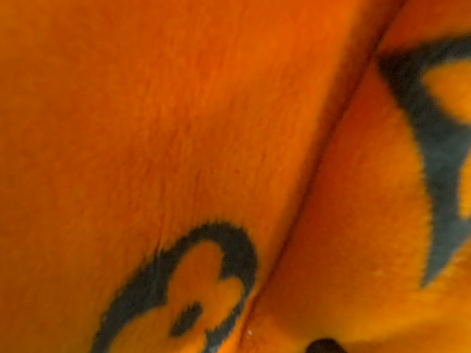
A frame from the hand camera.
Input: Give me the in-plane correction for aiming the gripper at the fabric located at (290, 176). [centimetres] Format: JSON Count right and up as positive.
Output: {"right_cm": 2.6, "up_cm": 5.6}
